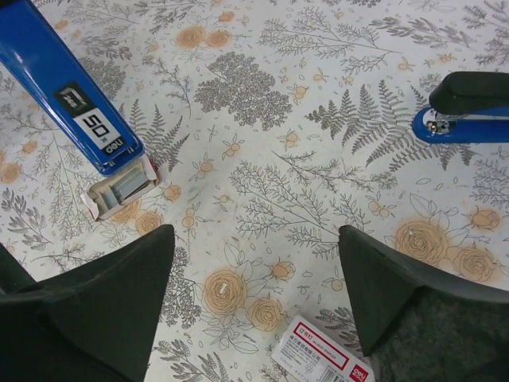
Say whether the stapler near (469,111) is left of the gripper.
No.
my fingertips and the floral table cover near (271,109), less than 500 mm apart?
Yes.
What distance is the stapler near (469,111) from the camera at? In millimetres, please. Tell me briefly.
About 245 mm from the camera.
